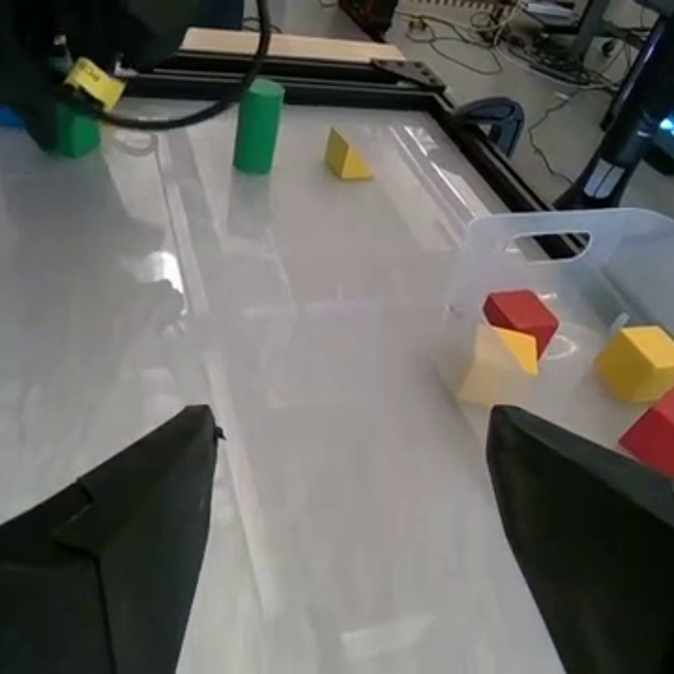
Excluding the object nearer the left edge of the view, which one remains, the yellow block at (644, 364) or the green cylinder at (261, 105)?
the yellow block
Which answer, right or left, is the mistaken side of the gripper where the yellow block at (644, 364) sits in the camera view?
left
